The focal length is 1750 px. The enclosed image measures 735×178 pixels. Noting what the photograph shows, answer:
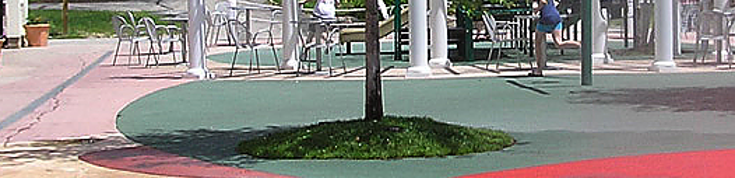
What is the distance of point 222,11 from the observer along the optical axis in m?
30.5

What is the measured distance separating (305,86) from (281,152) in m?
7.46

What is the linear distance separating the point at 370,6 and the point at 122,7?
30.6m

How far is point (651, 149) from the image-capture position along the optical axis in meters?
12.5

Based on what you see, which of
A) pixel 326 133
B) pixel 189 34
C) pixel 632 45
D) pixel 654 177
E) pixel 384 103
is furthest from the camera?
pixel 632 45

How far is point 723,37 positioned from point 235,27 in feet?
23.1

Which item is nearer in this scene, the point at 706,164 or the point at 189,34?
the point at 706,164

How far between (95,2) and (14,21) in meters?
15.4

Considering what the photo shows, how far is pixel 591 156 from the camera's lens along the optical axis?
12.2 meters

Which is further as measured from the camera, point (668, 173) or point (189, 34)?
point (189, 34)

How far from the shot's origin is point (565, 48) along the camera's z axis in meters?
27.4

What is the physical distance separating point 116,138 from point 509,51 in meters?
13.4

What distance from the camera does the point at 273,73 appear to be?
22367 millimetres

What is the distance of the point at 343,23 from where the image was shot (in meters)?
22.7

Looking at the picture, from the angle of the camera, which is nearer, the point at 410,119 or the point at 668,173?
the point at 668,173

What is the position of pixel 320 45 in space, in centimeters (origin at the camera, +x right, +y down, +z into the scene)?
(-59, -55, 2226)

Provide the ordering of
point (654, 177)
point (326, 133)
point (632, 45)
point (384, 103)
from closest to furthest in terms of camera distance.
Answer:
point (654, 177)
point (326, 133)
point (384, 103)
point (632, 45)

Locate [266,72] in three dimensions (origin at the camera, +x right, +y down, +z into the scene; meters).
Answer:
(-1.30, -0.22, 22.71)

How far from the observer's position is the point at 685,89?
60.8 ft

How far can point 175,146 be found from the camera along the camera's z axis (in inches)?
529

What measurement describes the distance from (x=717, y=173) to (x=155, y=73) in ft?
41.8

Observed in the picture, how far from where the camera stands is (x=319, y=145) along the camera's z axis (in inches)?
493

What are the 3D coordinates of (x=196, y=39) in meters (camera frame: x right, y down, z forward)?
(-2.06, -0.59, 21.40)
